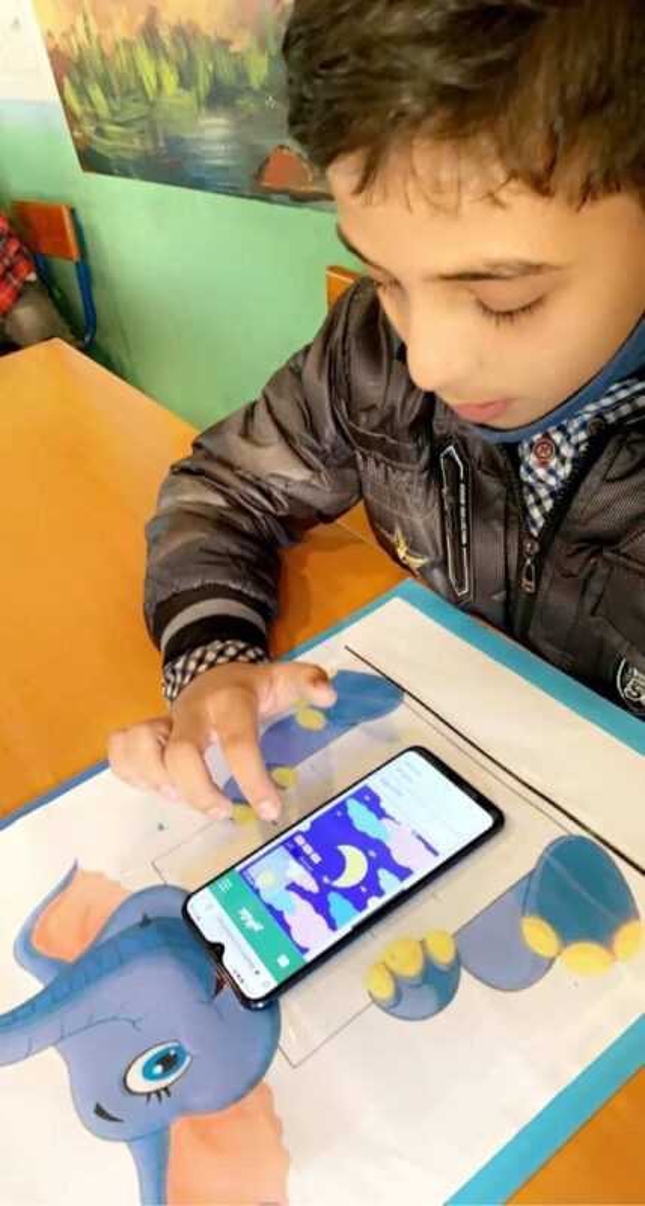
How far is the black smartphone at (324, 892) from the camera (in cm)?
42.1
